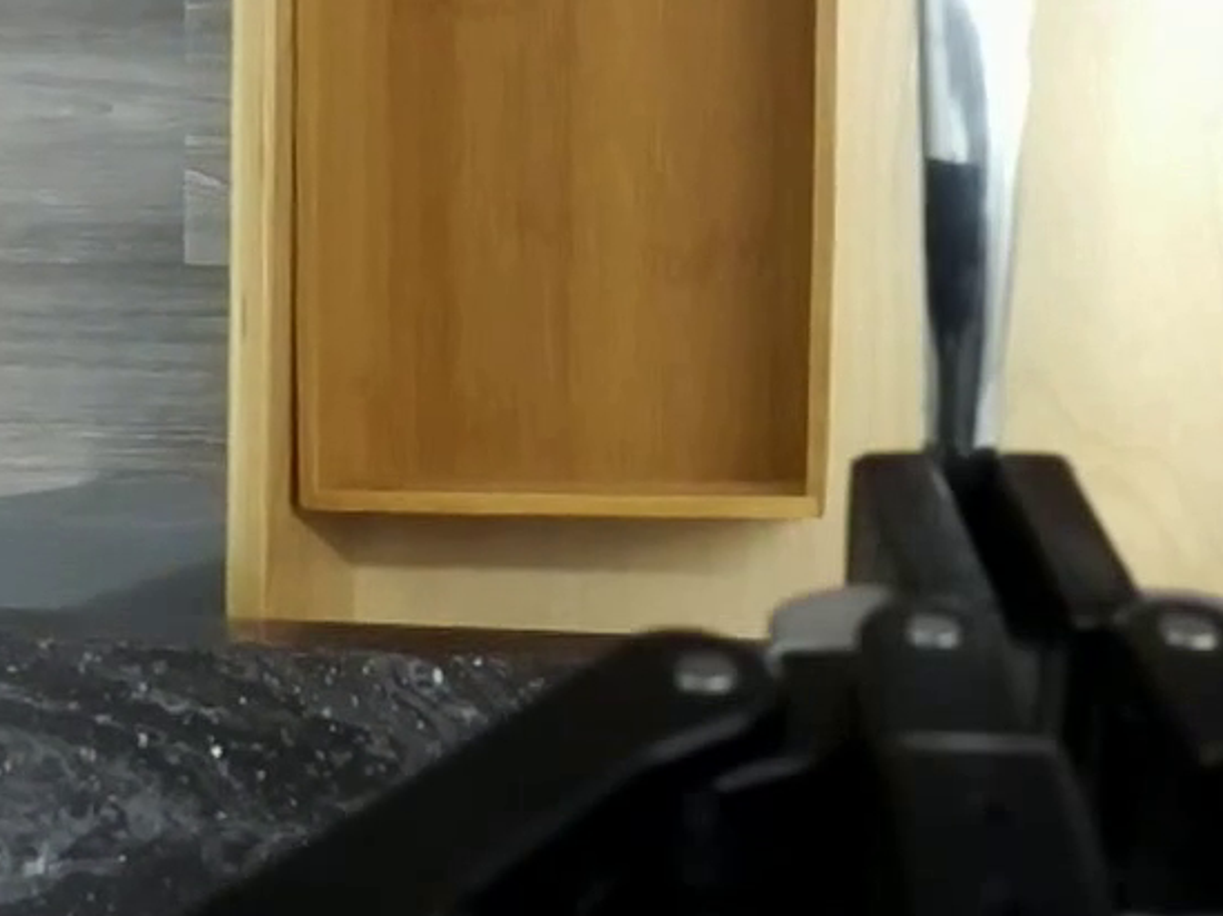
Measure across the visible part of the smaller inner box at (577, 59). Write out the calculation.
Physical size: about 15.9 cm
Opposite edges: (295, 59), (823, 59)
Size in the image = 823 - 295 = 528 px
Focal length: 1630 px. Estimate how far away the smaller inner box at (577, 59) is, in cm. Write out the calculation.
Distance from the camera = focal length * physical size / size in the image = 1630 * 15.9 / 528 = 49.1 cm
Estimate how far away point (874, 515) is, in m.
0.156
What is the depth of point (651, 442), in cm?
51.6
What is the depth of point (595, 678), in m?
0.121
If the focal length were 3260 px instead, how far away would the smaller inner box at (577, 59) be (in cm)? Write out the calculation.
Distance from the camera = focal length * physical size / size in the image = 3260 * 15.9 / 528 = 98.2 cm
